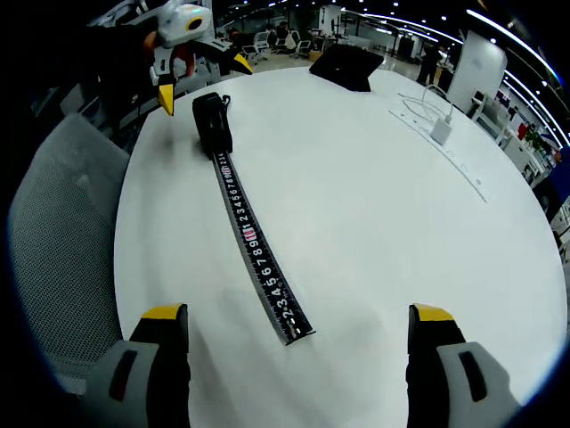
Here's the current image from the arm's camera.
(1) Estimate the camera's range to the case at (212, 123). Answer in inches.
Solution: about 8.3 inches
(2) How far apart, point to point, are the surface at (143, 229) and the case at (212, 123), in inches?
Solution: about 6.5 inches
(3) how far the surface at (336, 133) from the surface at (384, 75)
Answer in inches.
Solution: about 27.1 inches
